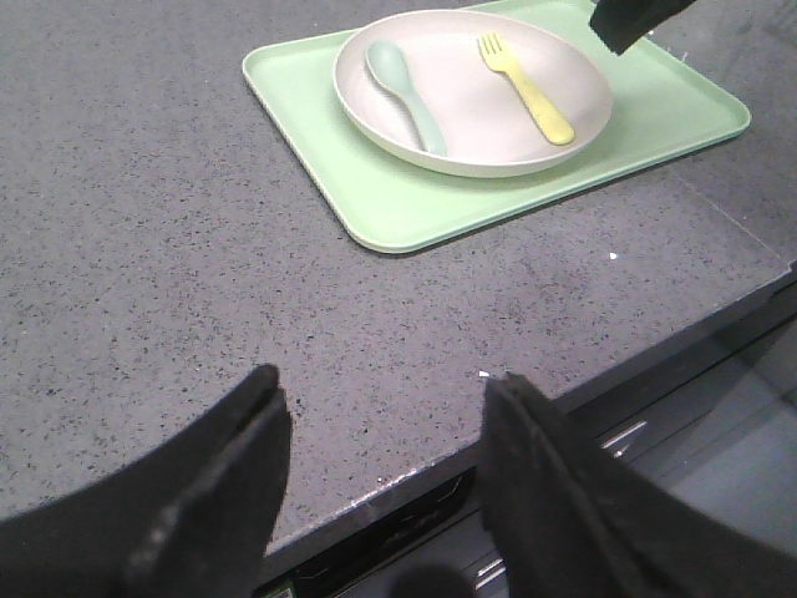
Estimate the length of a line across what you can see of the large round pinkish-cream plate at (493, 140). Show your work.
Actual span ~ 21.5 cm
Edges: (334, 69), (608, 118)
Span in the image = sqrt((608 - 334)**2 + (118 - 69)**2) = 278 px
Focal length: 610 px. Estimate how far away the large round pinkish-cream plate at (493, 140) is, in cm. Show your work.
Distance = focal length * actual span / span in the image = 610 * 21.5 / 278 = 47.2 cm
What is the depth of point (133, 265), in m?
0.379
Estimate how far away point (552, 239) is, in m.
0.419
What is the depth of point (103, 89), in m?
0.499
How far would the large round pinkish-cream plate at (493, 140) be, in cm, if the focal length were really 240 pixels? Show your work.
Distance = focal length * actual span / span in the image = 240 * 21.5 / 278 = 18.6 cm
